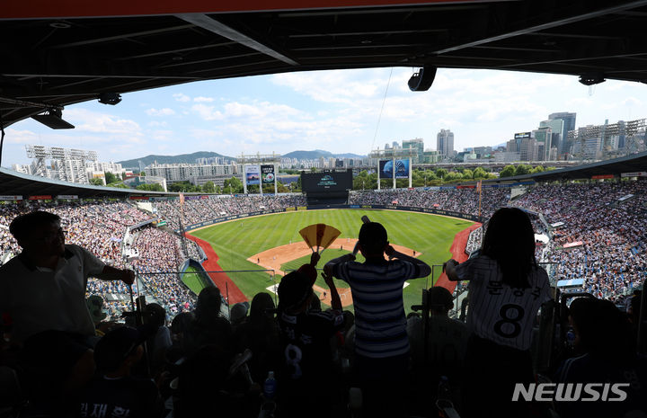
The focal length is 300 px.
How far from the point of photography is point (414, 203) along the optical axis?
2014 inches

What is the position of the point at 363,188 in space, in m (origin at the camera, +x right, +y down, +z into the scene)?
(9.40, -4.86, 71.25)

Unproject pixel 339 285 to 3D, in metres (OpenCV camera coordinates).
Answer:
(0.90, 4.36, 17.31)

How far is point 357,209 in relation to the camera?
52.8 meters

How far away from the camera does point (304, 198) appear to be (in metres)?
56.8

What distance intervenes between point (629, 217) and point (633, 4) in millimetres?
29955

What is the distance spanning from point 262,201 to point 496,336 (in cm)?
5485

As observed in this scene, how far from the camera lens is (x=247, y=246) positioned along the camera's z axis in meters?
30.7

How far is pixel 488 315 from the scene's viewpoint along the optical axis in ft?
6.96

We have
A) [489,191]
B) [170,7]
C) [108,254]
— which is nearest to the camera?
[170,7]

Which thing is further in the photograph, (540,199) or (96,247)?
(540,199)

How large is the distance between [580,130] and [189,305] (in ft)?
300

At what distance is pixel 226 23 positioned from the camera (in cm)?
313

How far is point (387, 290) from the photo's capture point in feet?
7.32

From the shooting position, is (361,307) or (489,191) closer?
(361,307)

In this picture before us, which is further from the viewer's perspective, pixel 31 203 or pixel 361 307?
pixel 31 203

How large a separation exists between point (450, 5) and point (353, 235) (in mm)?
30179

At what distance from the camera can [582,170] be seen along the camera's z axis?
3158 cm

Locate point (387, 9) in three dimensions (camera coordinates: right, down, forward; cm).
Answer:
(75, -234, 356)

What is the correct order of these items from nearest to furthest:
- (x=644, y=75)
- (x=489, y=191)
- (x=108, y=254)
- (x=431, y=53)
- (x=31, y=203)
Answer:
(x=431, y=53)
(x=644, y=75)
(x=108, y=254)
(x=31, y=203)
(x=489, y=191)

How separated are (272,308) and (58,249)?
205cm

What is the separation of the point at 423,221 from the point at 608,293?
87.7 feet

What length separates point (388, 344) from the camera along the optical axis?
2279 millimetres
